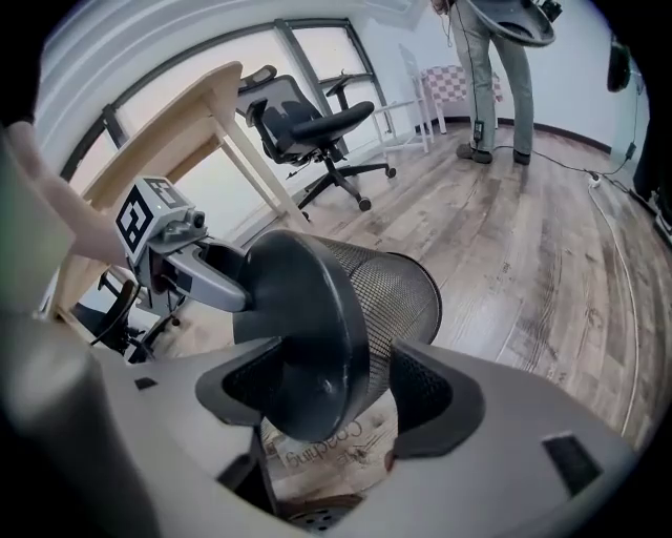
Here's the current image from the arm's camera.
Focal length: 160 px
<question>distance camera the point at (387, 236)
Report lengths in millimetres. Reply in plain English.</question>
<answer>Approximately 565 millimetres.</answer>
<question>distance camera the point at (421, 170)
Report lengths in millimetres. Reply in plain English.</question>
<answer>Approximately 830 millimetres.</answer>
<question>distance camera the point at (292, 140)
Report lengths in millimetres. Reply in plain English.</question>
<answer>Approximately 522 millimetres.</answer>
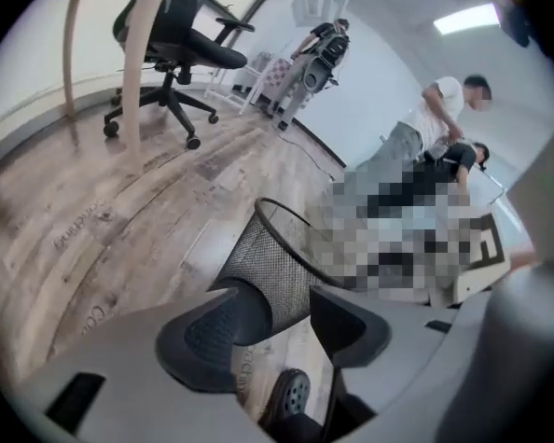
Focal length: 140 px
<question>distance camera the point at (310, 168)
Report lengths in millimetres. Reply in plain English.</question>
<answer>Approximately 1405 millimetres.</answer>
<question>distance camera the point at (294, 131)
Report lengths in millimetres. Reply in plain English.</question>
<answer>Approximately 1992 millimetres.</answer>
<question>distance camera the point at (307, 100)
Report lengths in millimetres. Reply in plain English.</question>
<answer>Approximately 1817 millimetres.</answer>
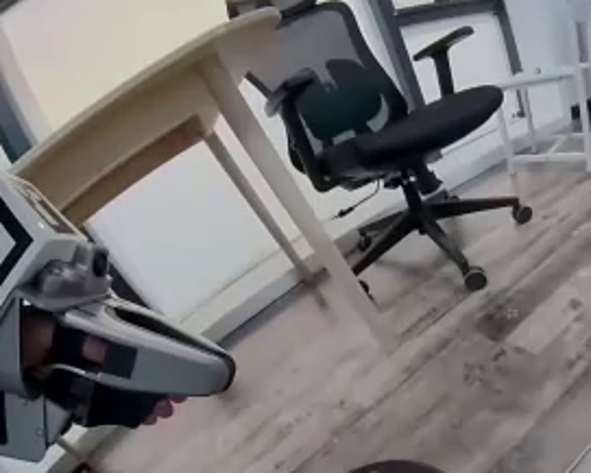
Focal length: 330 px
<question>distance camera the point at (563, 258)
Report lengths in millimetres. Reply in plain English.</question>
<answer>Approximately 700 millimetres.</answer>
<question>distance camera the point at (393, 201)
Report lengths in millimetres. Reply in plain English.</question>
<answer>Approximately 1517 millimetres.</answer>
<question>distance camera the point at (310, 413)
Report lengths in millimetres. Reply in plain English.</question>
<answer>Approximately 719 millimetres.</answer>
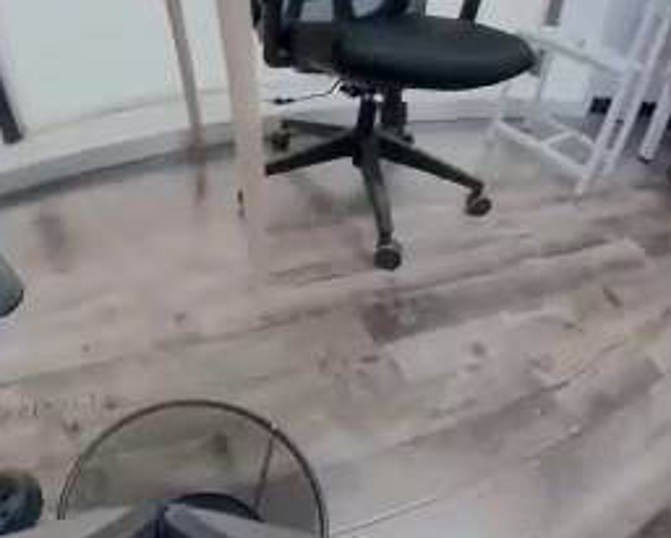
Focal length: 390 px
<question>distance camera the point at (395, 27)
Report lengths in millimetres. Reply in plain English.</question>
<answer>Approximately 818 millimetres.</answer>
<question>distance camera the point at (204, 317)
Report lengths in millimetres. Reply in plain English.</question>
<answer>Approximately 752 millimetres.</answer>
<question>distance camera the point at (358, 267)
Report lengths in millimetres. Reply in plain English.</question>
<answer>Approximately 936 millimetres.</answer>
